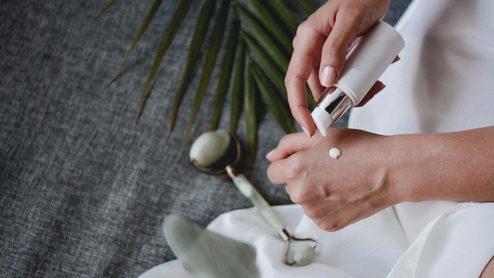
1. The jade facial roller: how long in inches?
5.4 inches.
2. Distance of the jade facial roller at (217, 152) relative to the green gua sha stone at (209, 251) in inches?
3.2 inches.
